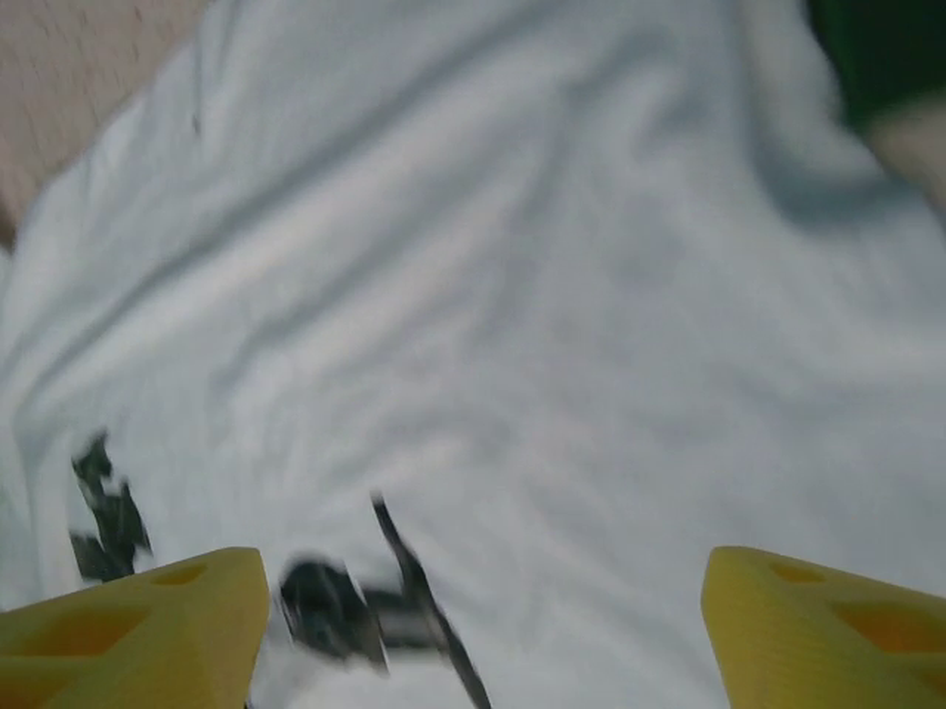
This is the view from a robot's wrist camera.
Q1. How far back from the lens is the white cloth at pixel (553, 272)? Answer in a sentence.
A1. The depth of the white cloth at pixel (553, 272) is 0.182m.

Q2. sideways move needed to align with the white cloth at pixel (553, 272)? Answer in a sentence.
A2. Taken left-right from the claw, the white cloth at pixel (553, 272) is located 0.023m to the right.

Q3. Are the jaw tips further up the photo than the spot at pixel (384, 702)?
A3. Yes.

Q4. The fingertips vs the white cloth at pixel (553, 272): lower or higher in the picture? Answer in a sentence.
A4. The fingertips are lower in the picture.

